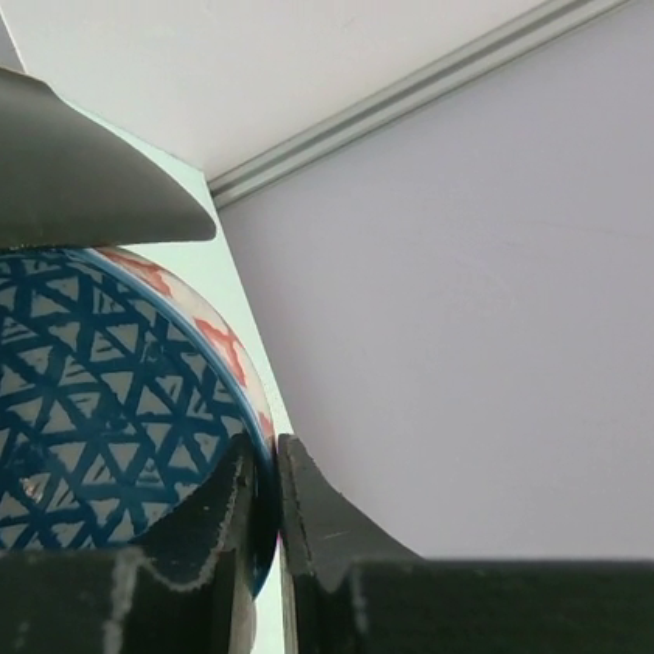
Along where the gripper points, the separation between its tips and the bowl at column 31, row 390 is 3 cm.
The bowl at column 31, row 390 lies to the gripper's left.
